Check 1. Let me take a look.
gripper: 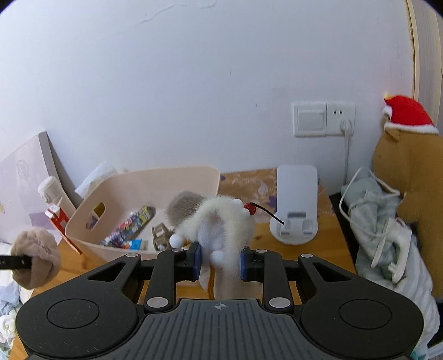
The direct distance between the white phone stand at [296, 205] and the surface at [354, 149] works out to 31.7cm.
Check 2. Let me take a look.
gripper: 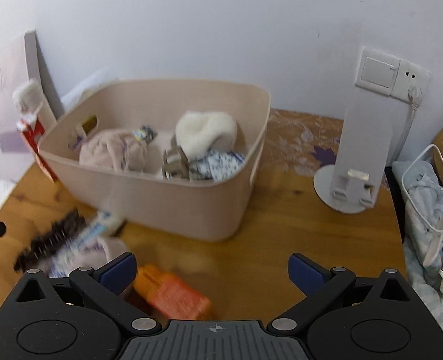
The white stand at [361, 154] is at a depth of 25.1cm.
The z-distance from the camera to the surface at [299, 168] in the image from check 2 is 36.0cm.
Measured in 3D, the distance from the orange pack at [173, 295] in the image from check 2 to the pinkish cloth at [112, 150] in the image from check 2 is 20.4cm.
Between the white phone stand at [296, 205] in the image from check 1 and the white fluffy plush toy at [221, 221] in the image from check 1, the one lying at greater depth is the white phone stand.
